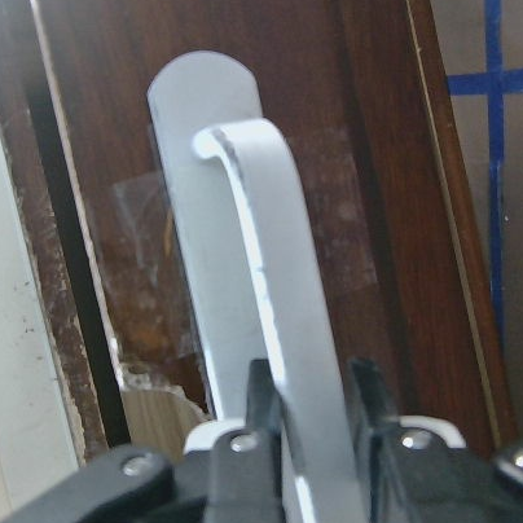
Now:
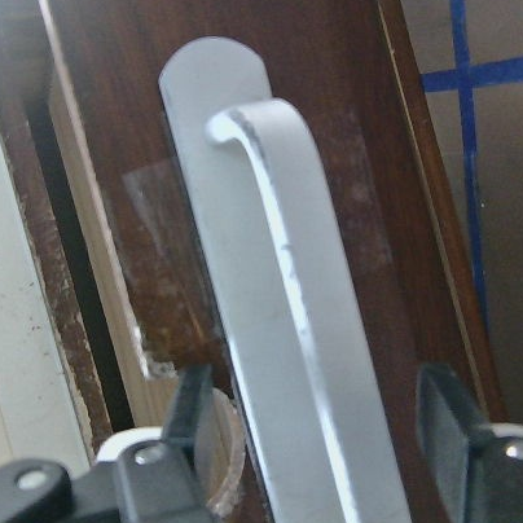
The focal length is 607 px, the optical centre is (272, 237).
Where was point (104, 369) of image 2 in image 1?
[100, 377]
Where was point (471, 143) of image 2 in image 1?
[498, 151]
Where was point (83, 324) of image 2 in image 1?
[80, 328]
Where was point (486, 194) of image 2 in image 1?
[510, 207]
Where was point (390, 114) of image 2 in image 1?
[413, 116]
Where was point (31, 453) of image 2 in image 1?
[20, 463]
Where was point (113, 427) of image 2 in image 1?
[108, 438]
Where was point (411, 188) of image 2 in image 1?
[431, 196]
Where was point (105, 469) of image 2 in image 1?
on the gripper
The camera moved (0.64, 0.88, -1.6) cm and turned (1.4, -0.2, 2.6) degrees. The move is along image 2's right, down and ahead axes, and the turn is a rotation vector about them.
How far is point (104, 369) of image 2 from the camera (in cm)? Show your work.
In image 1: (100, 377)
Lens distortion: small
With the camera's turn undone = (100, 377) rotated by (-1.4, 0.2, -2.6) degrees = (108, 400)
Disparity in y = 400 - 369 = 31 px
Pixels from centre = 400 - 237 = 163 px
Depth = (focal length * move down - pixels from centre * move ahead) / disparity = (607 * 0.88 - 163 * (-1.6)) / 31 = (534.16 - (-260.8)) / 31 = 794.96 / 31 = 25.6 cm
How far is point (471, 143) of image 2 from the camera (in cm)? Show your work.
In image 1: (498, 151)
Lens distortion: small
With the camera's turn undone = (498, 151) rotated by (-1.4, 0.2, -2.6) degrees = (496, 156)
Disparity in x = 496 - 471 = 25 px
Pixels from centre = 496 - 272 = 224 px
Depth = (focal length * move right - pixels from centre * move ahead) / disparity = (607 * 0.64 - 224 * (-1.6)) / 25 = (388.48 - (-358.4)) / 25 = 746.88 / 25 = 29.9 cm
